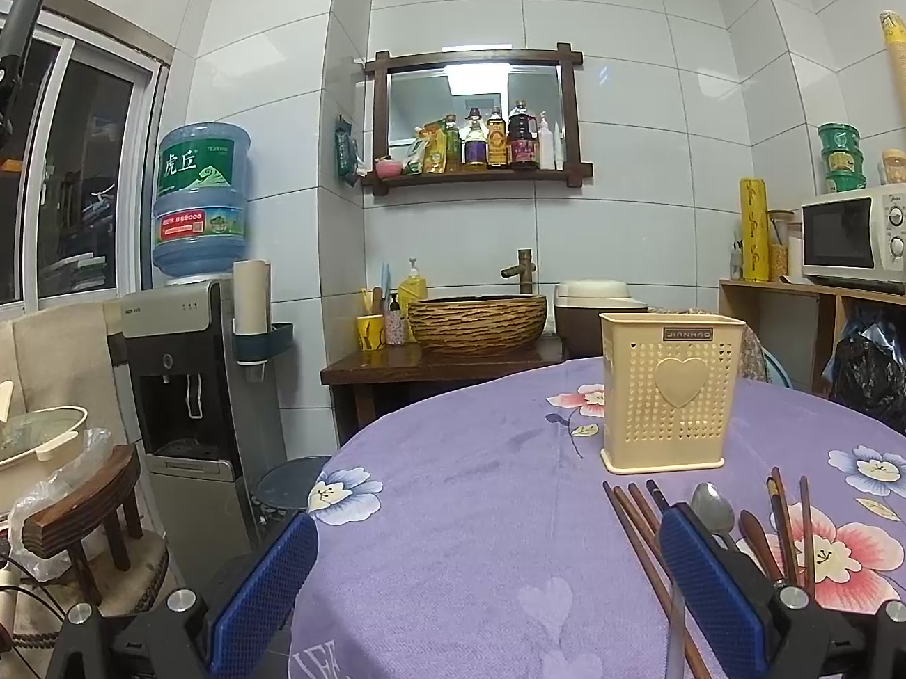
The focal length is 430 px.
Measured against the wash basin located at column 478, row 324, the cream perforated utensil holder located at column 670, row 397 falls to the right in the image.
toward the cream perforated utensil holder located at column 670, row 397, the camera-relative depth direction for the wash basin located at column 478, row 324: closer
